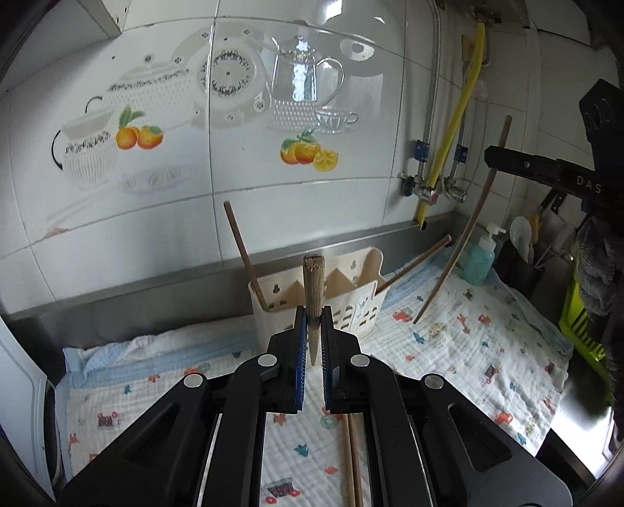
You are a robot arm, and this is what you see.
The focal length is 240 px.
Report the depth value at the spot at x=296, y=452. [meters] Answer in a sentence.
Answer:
Seen from the camera, the spot at x=296, y=452 lies at a depth of 0.218 m.
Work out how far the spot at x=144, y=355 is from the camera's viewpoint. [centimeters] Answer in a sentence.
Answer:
The estimated depth of the spot at x=144, y=355 from the camera is 28.6 cm.
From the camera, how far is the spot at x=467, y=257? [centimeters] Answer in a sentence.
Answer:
The spot at x=467, y=257 sits 58.0 cm from the camera.
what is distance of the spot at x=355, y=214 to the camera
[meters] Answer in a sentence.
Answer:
The distance from the camera to the spot at x=355, y=214 is 0.450 m.
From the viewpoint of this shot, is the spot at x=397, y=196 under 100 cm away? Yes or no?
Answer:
Yes
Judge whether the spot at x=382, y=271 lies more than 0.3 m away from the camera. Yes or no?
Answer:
Yes
